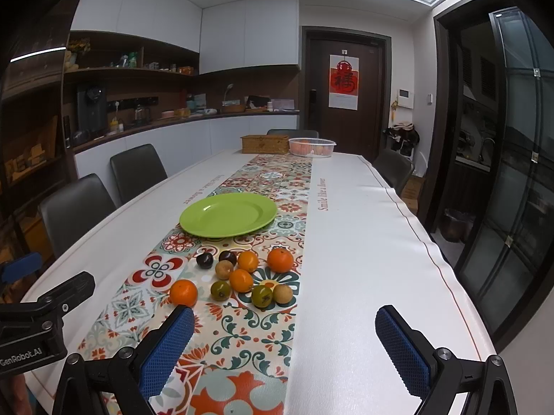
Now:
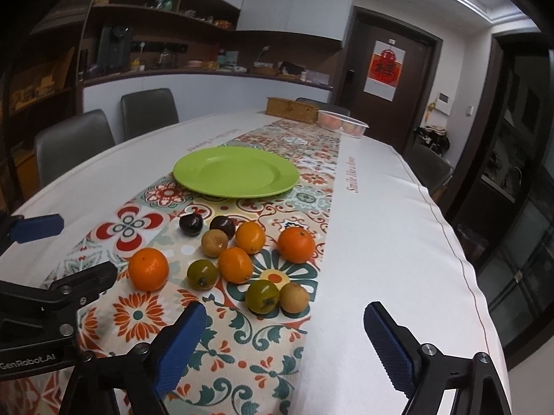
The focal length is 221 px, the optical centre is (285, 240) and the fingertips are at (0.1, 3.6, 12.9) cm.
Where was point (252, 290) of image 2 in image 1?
[254, 293]
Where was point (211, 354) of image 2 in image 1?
[235, 337]
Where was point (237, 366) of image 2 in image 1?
[253, 341]
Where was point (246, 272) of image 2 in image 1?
[249, 284]
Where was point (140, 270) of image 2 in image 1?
[179, 294]
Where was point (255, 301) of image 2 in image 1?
[257, 299]
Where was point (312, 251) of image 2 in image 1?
[292, 262]
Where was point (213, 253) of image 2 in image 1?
[224, 276]
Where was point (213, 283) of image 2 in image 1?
[229, 294]
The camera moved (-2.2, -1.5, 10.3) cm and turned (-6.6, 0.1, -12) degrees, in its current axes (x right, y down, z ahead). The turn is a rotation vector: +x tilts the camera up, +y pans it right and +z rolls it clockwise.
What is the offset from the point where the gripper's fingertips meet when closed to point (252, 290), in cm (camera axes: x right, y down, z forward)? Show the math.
Match in image 1: (254, 293)
Lens distortion: small
Without the rotation = (254, 293) rotated by (6.6, -0.1, 12) degrees = (247, 259)
Disparity in y = 259 − 290 = -31 px
Pixels from centre = 259 − 240 = 19 px
Depth = (focal length × move down − pixels from centre × move ahead) / disparity = (221 × (-1.5) − 19 × 10.3) / (-31) = (-331.5 − 195.7) / (-31) = -527.2 / (-31) = 17.0 cm
Right of the camera ≈ -2.6 cm
Down from the camera ≈ 4.0 cm
From the fingertips = (right, down, depth) − fingertips = (-2.6, 4.0, 17.0) − (0.1, 3.6, 12.9) = (-2.7, 0.4, 4.1) cm
Between the fingers? no
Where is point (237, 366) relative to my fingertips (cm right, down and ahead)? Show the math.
Match in image 1: (253, 341)
Lens distortion: too large to triangulate
Depth by eye ≈ 14.3 cm
Right of the camera ≈ -3.6 cm
Down from the camera ≈ 9.5 cm
From the fingertips = (right, down, depth) − fingertips = (-3.6, 9.5, 14.3) − (0.1, 3.6, 12.9) = (-3.7, 5.9, 1.4) cm
Between the fingers? no
